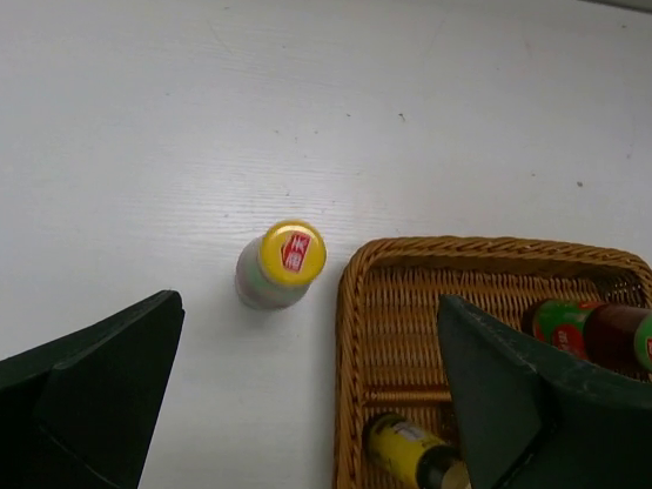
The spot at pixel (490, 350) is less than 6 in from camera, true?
yes

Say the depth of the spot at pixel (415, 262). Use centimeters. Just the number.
40.6

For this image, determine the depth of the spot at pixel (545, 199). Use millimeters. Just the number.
475

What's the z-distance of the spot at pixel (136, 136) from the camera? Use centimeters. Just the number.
40.4

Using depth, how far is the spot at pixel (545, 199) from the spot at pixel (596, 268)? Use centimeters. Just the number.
9.0

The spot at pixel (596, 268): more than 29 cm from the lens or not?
yes

